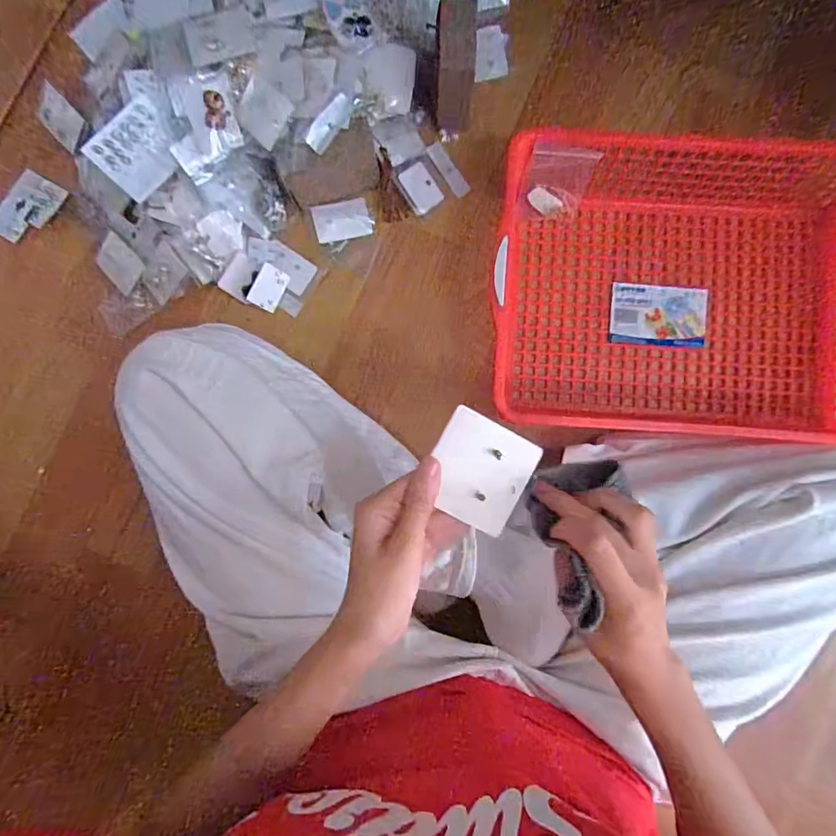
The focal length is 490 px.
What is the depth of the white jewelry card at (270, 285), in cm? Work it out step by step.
Edges: (277, 268), (258, 307)
Physical size ≈ 5.1 cm
Size in pixels = √((277 − 258)² + (307 − 268)²) = 43 px
Distance from the camera = focal length × physical size ÷ size in pixels = 490 × 5.1 ÷ 43 = 58.1 cm
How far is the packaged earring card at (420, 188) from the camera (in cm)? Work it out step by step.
Edges: (406, 167), (434, 208)
Physical size ≈ 5.8 cm
Size in pixels = √((434 − 406)² + (208 − 167)²) = 50 px
Distance from the camera = focal length × physical size ÷ size in pixels = 490 × 5.8 ÷ 50 = 56.8 cm
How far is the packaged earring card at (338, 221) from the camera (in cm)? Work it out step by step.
Edges: (314, 229), (371, 216)
Physical size ≈ 7.0 cm
Size in pixels = √((371 − 314)² + (229 − 216)²) = 58 px
Distance from the camera = focal length × physical size ÷ size in pixels = 490 × 7.0 ÷ 58 = 59.1 cm
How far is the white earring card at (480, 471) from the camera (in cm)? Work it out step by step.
Edges: (503, 426), (452, 517)
Physical size ≈ 7.1 cm
Size in pixels = √((503 − 452)² + (517 − 426)²) = 104 px
Distance from the camera = focal length × physical size ÷ size in pixels = 490 × 7.1 ÷ 104 = 33.5 cm
